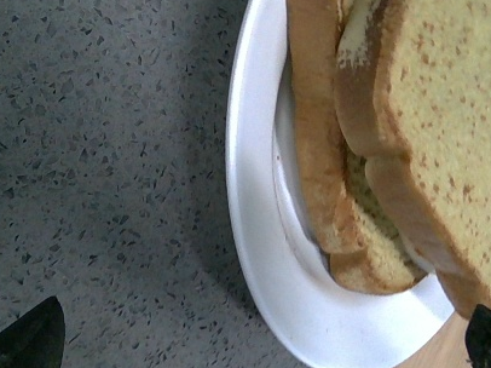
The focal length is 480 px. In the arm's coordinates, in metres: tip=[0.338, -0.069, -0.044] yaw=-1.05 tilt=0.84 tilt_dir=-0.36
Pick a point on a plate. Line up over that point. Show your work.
Plate: pixel (341, 332)
Where the gripper would land: (120, 284)
Offset right in the picture ≈ 0.085 m
Offset up in the picture ≈ -0.022 m
Picture right, in the arm's axes = (cos(yaw), sin(yaw)) = (cos(-1.05), sin(-1.05)) = (0.498, -0.867)
Picture up, in the arm's axes = (-sin(yaw), cos(yaw)) = (0.867, 0.498)
Move = offset right · picture right + offset up · picture up = 0.085 · (0.498, -0.867) + (-0.022) · (0.867, 0.498) = (0.023, -0.085) m
Target = tip + move = (0.338, -0.069) + (0.023, -0.085) = (0.361, -0.154) m
Length of the move = √(0.023² + (-0.085)²) = 0.088 m
Lined up before the move (within 0.02 m)? 0.088 ≥ 0.02, so no
